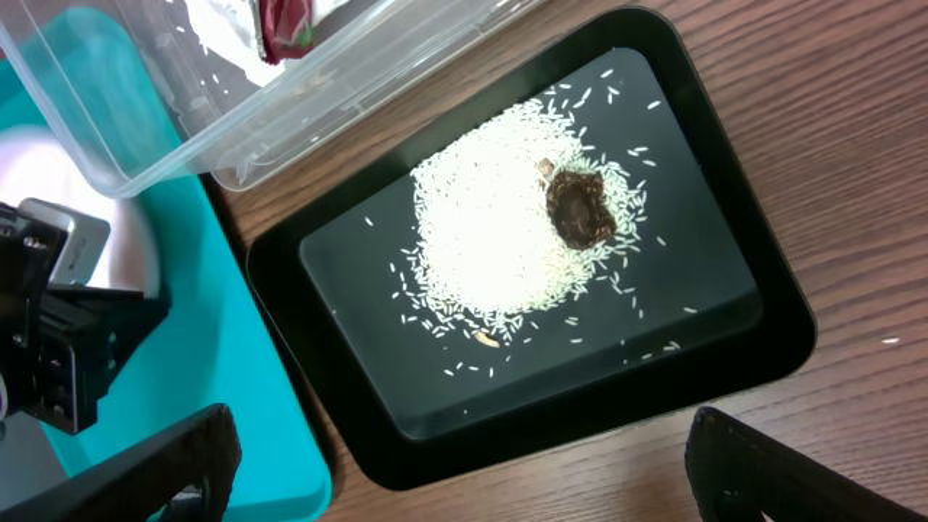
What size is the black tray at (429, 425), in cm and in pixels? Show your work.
True span: about 27.8 cm
Opposite edges: (313, 385), (740, 172)
Span in the image = sqrt((740 - 313)^2 + (385 - 172)^2) = 477 px
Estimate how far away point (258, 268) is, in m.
0.302
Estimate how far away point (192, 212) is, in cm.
34.8
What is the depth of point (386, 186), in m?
0.295
